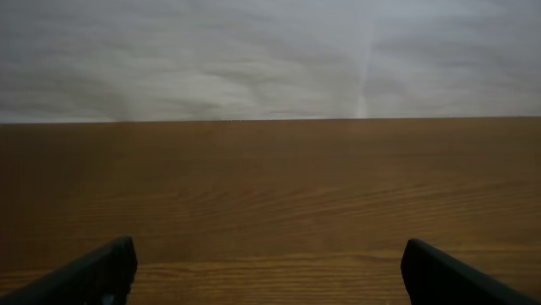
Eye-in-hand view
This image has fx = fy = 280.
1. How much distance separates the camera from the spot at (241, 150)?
Close to 0.524 m.
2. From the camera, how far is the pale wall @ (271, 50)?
Roughly 0.583 m.
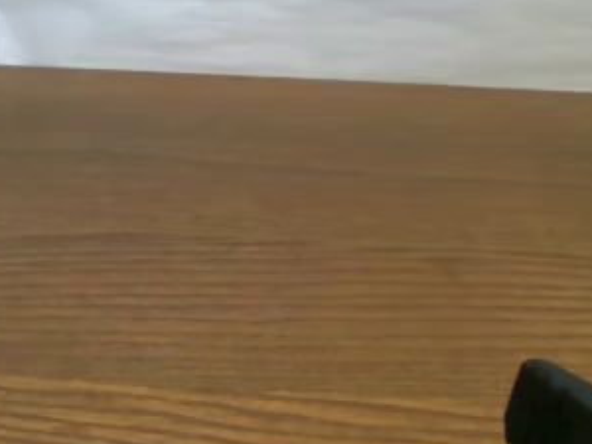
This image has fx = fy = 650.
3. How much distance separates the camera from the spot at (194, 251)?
Close to 0.399 m.
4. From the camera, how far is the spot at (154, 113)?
Roughly 0.550 m.
